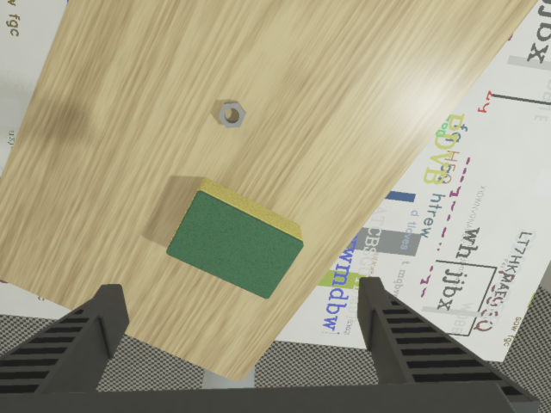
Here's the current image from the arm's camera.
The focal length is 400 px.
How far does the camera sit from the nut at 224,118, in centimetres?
32.1 cm
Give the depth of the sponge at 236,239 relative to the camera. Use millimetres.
332 mm
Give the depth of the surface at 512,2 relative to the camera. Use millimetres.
303 mm
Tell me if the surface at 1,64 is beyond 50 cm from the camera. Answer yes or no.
no
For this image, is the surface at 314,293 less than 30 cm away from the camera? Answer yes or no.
no
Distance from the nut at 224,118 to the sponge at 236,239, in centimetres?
9.9 cm
